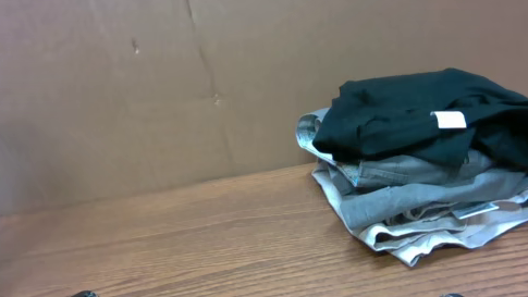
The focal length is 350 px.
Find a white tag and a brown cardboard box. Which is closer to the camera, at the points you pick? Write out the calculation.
White tag: at (451, 118), depth ≈ 35.4 cm
Brown cardboard box: at (110, 91), depth ≈ 58.6 cm
Comparison: 35.4 < 58.6
Closer to the camera: white tag
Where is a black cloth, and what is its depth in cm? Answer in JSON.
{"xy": [378, 123], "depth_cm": 37.3}
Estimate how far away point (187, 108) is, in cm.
59.8
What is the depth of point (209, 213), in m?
0.542
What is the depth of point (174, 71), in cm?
57.1
